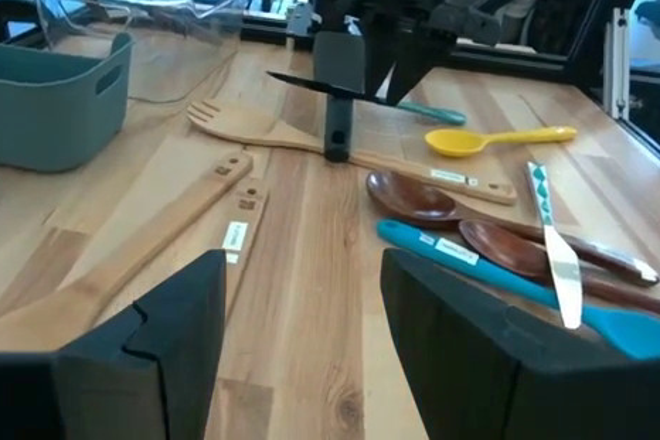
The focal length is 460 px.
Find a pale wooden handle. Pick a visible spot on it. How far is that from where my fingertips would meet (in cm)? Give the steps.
Where the fingertips would meet: at (308, 270), depth ≈ 11.0 cm
Pale wooden handle: at (495, 191), depth ≈ 39.1 cm
Forward = object depth - fingertip depth = 39.1 - 11.0 = 28.1 cm
Right of the fingertips ≈ 18.6 cm
Down from the fingertips ≈ -1.8 cm
Total distance = √(forward² + right² + down²) = √(28.1² + 18.6² + (-1.8)²) = 33.7 cm
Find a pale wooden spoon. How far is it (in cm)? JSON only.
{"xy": [240, 123], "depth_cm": 45.6}
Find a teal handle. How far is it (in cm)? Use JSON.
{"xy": [444, 115], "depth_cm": 50.8}
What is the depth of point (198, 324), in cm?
7.7
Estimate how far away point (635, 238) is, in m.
0.36
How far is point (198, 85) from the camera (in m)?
0.54
